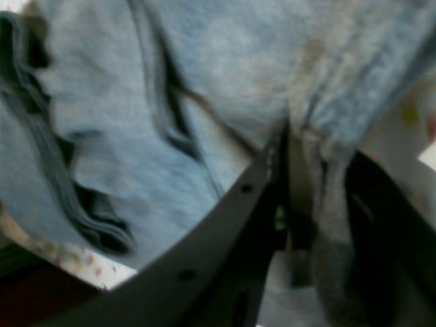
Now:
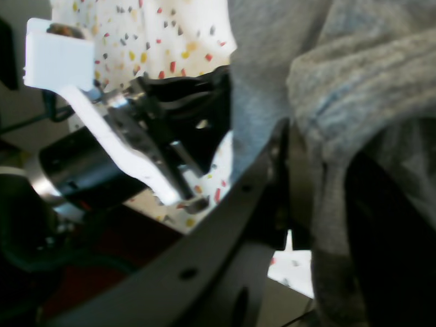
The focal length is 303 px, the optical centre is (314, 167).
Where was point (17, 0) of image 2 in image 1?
out of view
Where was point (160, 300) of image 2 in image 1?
on the gripper
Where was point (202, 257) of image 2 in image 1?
on the gripper
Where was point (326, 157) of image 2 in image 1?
moved
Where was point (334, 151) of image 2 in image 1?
moved
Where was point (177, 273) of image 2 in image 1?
on the gripper
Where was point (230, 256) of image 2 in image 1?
on the gripper
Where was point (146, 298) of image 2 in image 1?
on the gripper
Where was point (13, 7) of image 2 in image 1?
out of view
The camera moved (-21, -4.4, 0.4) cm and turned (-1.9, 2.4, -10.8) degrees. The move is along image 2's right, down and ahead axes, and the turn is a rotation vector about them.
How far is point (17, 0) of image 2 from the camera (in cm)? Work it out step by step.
Same point in image 1: out of view, so can't triangulate
Estimated depth ≈ 50.8 cm
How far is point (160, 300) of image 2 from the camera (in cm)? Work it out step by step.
Same point in image 1: it moves with the camera, so can't triangulate
Estimated depth ≈ 5.1 cm
